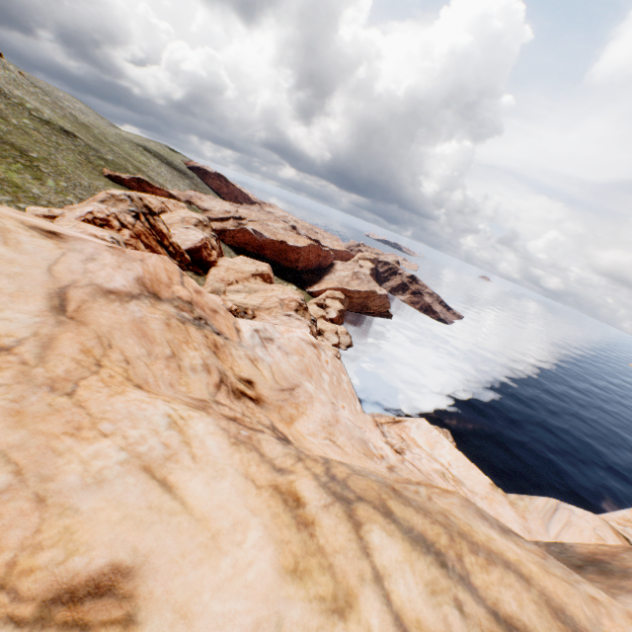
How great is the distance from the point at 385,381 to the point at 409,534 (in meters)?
54.5

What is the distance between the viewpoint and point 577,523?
1069 cm

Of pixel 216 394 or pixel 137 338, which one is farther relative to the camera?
pixel 216 394

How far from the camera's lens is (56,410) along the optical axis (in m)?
4.85

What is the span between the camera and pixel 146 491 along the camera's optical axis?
4.37 metres

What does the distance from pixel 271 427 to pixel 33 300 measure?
5447mm

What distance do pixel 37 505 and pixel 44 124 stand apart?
82.5 meters

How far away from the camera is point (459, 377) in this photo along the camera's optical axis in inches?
2820

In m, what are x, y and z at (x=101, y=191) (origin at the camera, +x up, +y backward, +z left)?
(21.30, -53.88, 36.62)

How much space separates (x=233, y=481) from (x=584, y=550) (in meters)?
7.27

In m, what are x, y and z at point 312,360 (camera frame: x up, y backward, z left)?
(-2.04, -14.34, 0.16)

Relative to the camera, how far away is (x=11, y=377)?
16.0ft

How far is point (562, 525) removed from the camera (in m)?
10.8

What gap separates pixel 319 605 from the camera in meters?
3.79

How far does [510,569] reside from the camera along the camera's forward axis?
4633 millimetres

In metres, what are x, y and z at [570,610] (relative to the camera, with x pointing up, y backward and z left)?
(-3.92, -4.20, -3.38)

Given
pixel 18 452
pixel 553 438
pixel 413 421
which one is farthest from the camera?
pixel 553 438

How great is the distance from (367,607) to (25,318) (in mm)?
7110

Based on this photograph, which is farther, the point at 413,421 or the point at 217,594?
the point at 413,421

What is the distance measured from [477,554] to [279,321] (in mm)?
42900

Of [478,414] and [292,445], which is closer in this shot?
[292,445]

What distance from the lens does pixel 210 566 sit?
3910 mm

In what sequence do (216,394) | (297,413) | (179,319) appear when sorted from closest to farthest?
(216,394) < (179,319) < (297,413)
